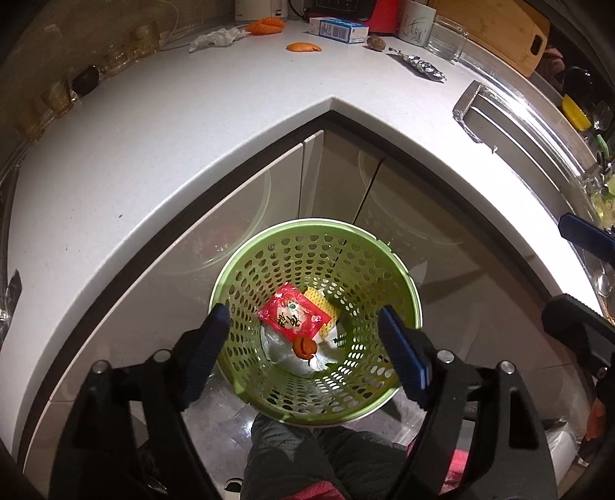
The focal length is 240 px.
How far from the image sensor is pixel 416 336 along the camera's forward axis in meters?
0.085

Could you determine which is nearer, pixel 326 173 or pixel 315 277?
pixel 326 173

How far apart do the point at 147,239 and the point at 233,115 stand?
0.130m

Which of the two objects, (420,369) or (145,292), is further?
(145,292)

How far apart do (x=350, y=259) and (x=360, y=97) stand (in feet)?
0.787

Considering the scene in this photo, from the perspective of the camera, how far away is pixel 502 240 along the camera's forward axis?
7.05 inches

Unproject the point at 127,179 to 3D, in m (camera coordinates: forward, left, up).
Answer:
(0.151, 0.147, 0.060)

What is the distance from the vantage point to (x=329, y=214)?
0.404 m

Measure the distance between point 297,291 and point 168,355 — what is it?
41.4 centimetres

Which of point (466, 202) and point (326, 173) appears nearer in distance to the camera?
point (466, 202)

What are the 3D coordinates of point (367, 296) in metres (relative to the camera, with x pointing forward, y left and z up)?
(0.406, -0.114, -0.082)

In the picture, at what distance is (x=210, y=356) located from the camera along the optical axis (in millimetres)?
87

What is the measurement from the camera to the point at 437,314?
35.5 cm

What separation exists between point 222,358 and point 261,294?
0.634 ft

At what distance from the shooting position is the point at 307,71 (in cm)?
23.6

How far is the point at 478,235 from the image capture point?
0.664 ft

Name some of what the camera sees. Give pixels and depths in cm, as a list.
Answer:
- green bin [315, 246]: 36.5 cm

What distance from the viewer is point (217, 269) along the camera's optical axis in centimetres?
29.0
